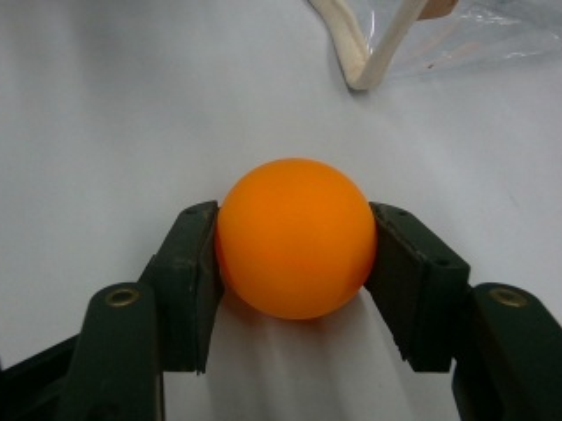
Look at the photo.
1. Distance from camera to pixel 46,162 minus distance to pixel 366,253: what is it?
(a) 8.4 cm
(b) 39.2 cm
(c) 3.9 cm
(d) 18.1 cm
(c)
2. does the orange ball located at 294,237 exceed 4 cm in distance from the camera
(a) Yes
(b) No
(a)
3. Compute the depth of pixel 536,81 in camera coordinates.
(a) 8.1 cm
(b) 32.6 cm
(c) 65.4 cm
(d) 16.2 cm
(d)
